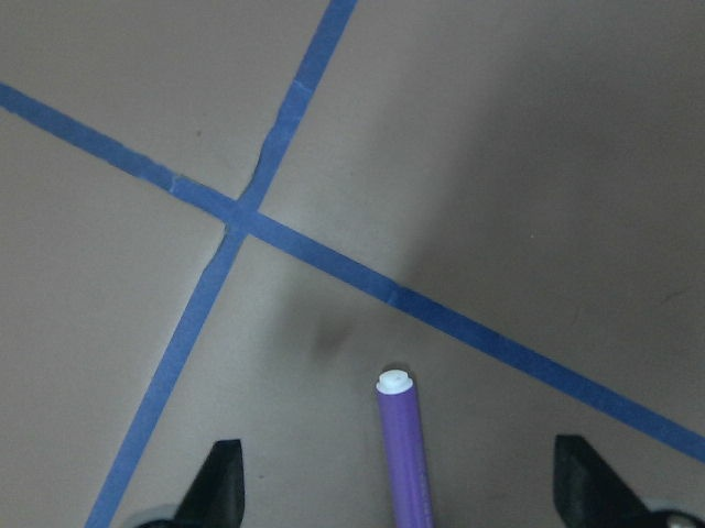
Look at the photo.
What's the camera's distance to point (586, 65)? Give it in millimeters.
198
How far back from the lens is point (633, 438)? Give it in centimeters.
21.3
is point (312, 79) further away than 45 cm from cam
Nope.
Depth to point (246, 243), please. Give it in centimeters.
21.3
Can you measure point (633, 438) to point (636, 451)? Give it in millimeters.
6
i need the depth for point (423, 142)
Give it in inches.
8.1
